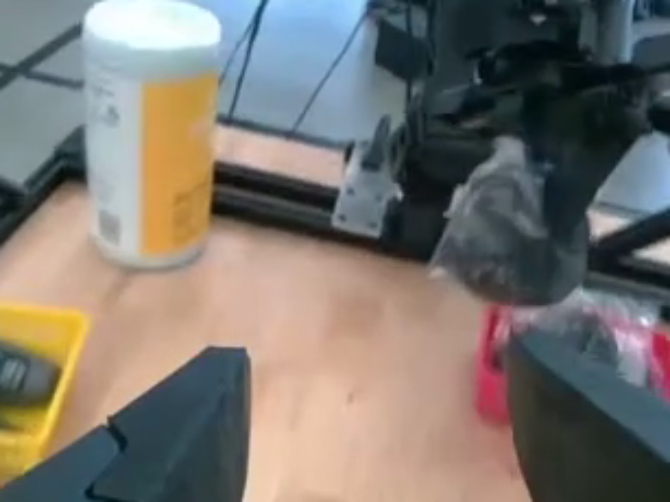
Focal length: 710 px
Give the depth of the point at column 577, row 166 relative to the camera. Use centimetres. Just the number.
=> 38.9
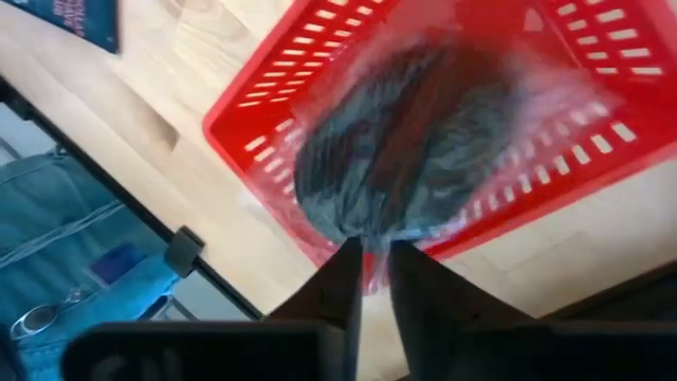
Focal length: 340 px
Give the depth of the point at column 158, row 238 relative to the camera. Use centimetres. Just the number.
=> 30.9
